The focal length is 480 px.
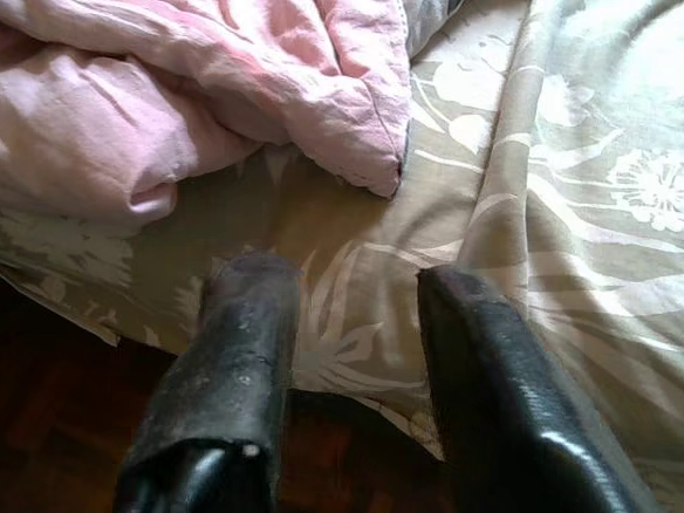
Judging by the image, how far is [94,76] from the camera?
7.40 inches

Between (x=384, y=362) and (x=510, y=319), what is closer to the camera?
(x=510, y=319)

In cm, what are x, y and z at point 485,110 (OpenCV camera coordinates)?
(8.5, -8.7, 27.9)

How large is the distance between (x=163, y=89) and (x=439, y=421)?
180 millimetres

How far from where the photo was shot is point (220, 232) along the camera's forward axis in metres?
0.263

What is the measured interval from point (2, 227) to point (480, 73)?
0.308 m

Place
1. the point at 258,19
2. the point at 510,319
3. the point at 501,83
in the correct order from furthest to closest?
the point at 501,83 → the point at 258,19 → the point at 510,319

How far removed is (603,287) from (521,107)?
0.116 meters

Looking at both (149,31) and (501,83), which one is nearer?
(149,31)

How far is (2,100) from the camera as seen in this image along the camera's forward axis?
0.185m

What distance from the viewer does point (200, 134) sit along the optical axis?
20.4 cm

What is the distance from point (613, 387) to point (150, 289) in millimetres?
271

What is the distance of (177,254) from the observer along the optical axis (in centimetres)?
26.9

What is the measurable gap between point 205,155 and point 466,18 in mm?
212

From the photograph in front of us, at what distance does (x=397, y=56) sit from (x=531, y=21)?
0.117 metres

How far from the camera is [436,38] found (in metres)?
0.302

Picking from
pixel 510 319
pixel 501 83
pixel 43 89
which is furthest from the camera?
pixel 501 83

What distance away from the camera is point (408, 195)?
25.6cm

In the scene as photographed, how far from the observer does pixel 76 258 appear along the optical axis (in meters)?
0.287

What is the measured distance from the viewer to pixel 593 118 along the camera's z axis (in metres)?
0.288

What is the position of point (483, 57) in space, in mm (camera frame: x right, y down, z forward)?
(90, -127, 297)

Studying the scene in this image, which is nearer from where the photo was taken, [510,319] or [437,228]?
[510,319]

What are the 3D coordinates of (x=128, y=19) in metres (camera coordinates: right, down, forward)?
(-0.090, -0.100, 0.193)
